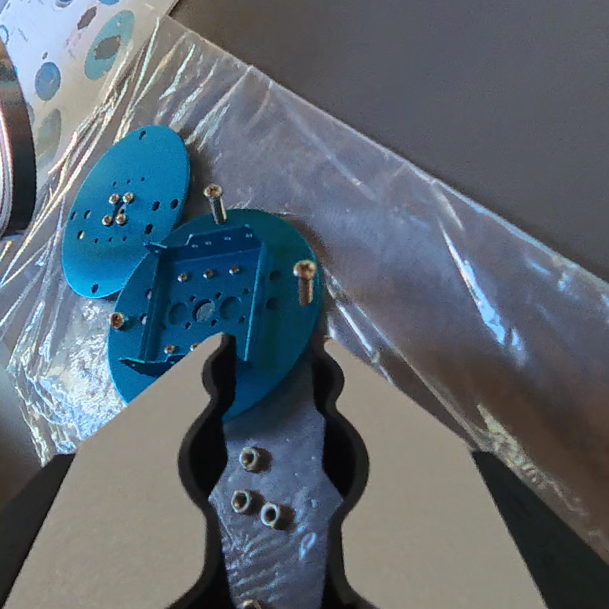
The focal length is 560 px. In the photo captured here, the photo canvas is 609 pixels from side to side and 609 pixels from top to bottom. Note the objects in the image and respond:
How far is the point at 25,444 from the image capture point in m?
0.234

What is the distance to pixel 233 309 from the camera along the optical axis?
0.597 feet

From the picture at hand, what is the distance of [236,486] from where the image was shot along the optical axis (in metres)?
0.164

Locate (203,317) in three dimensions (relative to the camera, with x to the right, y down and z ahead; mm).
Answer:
(-34, 7, 187)

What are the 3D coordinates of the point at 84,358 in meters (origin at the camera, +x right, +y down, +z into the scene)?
(-0.094, 0.025, 0.232)

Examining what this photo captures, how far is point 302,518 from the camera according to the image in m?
0.147

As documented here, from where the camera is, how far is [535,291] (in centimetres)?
13.9

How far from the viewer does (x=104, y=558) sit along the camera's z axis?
0.228 feet

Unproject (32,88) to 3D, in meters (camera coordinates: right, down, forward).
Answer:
(-0.169, -0.127, 0.366)

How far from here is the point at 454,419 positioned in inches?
5.35

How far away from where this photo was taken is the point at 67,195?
292 millimetres

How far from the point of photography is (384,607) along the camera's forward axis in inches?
2.51
